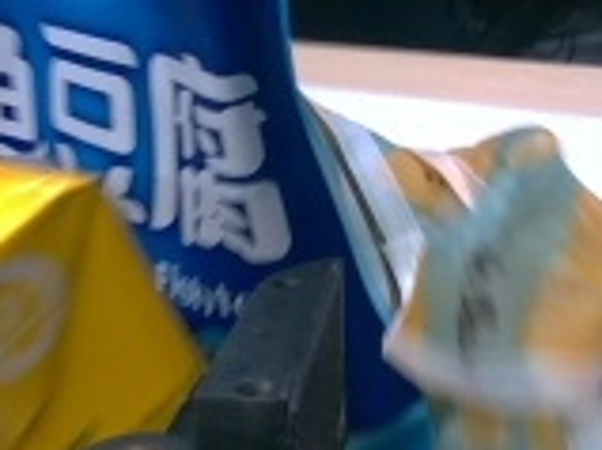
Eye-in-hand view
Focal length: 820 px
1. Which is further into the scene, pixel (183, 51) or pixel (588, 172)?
That's pixel (588, 172).
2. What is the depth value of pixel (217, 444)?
7.2cm, roughly.
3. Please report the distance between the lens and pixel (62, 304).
It's roughly 10.8cm from the lens.
